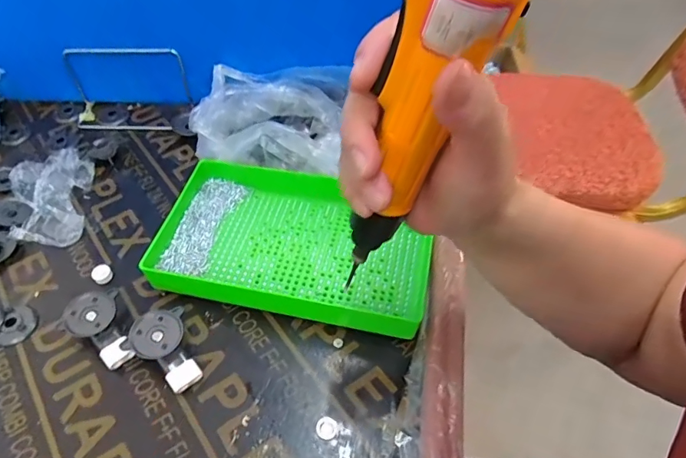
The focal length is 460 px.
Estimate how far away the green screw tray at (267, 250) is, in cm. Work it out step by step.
Opposite edges: (155, 235), (428, 291)
True size ~ 26.1 cm
Size in pixels = sqrt((428 - 155)**2 + (291 - 235)**2) = 279 px
Distance = focal length * true size / size in pixels = 460 * 26.1 / 279 = 43.0 cm
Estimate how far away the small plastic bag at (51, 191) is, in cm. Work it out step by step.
Opposite edges: (61, 149), (61, 248)
True size ~ 10.8 cm
Size in pixels = 248 - 149 = 99 px
Distance = focal length * true size / size in pixels = 460 * 10.8 / 99 = 50.2 cm
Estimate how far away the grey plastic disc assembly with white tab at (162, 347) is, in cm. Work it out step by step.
Opposite edges: (150, 310), (178, 394)
True size ~ 7.3 cm
Size in pixels = sqrt((178 - 150)**2 + (394 - 310)**2) = 89 px
Distance = focal length * true size / size in pixels = 460 * 7.3 / 89 = 37.7 cm
